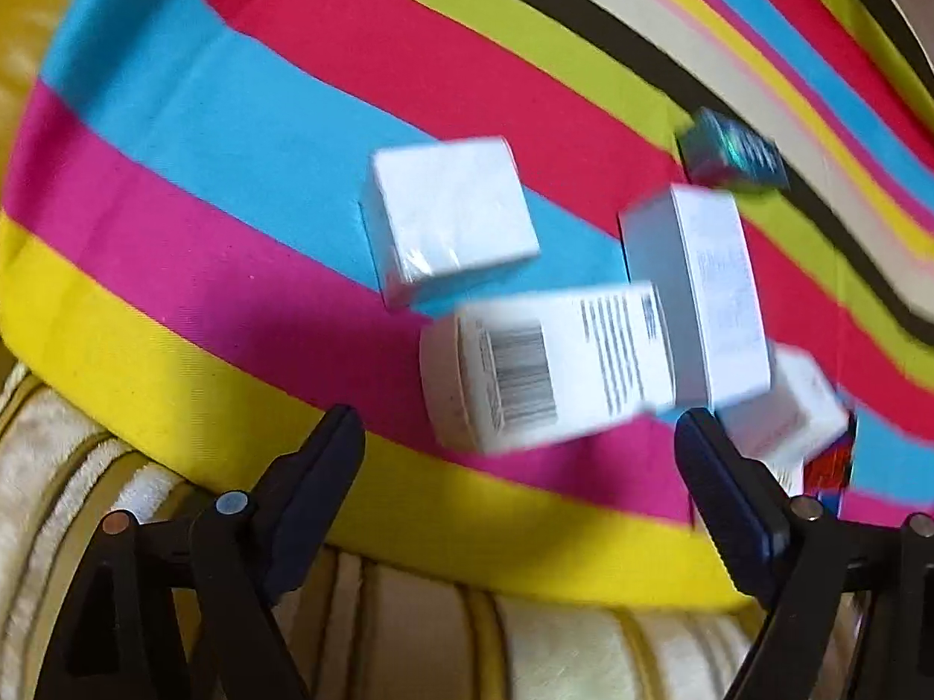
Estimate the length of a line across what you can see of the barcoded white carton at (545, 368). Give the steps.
True span ~ 4.0 cm
Endpoints: (533, 294), (558, 441)
Span in pixels = sqrt((558 - 533)**2 + (441 - 294)**2) = 149 px
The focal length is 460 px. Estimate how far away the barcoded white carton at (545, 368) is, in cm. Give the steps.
Depth = focal length * true span / span in pixels = 460 * 4.0 / 149 = 12.3 cm
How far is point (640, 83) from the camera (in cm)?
23.4
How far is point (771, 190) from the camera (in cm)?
24.1
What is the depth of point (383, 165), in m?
0.12
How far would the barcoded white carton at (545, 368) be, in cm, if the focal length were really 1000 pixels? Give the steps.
Depth = focal length * true span / span in pixels = 1000 * 4.0 / 149 = 26.8 cm
